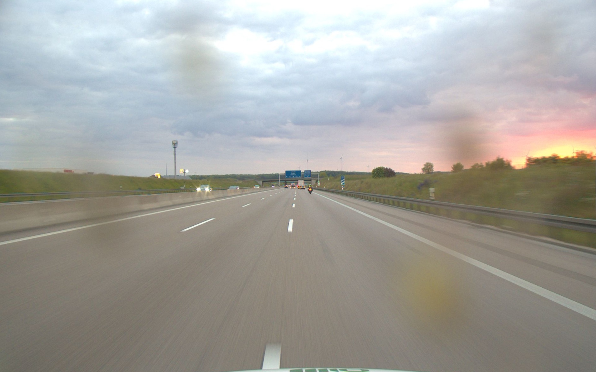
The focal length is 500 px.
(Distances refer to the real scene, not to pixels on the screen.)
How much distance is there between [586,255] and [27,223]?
1571cm

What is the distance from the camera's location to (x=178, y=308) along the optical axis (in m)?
6.03

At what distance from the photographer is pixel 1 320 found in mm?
5478

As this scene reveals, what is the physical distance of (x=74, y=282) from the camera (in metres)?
7.77

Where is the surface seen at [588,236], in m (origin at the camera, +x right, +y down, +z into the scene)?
(7.56, 1.37, 13.27)

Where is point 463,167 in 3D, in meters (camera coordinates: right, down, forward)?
(11.78, -1.10, 36.84)

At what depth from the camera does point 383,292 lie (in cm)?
704

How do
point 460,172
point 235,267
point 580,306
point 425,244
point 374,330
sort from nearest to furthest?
point 374,330
point 580,306
point 235,267
point 425,244
point 460,172

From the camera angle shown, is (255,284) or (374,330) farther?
(255,284)

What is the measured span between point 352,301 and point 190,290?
2.29m

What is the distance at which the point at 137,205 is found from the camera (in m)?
27.0

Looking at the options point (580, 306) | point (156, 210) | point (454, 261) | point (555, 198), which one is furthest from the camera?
point (156, 210)

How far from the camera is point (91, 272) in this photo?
852 centimetres

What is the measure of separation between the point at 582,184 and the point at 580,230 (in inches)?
162

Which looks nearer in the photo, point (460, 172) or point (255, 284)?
point (255, 284)

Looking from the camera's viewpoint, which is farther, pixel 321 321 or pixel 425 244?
pixel 425 244

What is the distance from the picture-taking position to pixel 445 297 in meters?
6.77

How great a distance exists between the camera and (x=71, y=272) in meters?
8.39

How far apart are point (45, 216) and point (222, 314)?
13990 millimetres

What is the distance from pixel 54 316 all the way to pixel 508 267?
7.47 metres

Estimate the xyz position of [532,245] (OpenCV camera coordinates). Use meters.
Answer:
(5.82, 1.50, 12.70)

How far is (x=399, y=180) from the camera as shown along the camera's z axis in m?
52.0

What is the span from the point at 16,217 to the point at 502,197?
2072 cm
